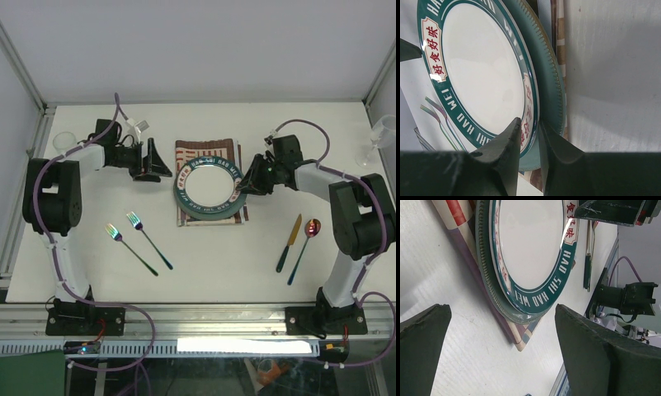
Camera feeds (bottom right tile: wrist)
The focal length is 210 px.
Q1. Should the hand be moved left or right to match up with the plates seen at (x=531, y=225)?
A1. right

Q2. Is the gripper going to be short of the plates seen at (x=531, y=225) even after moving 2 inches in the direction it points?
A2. yes

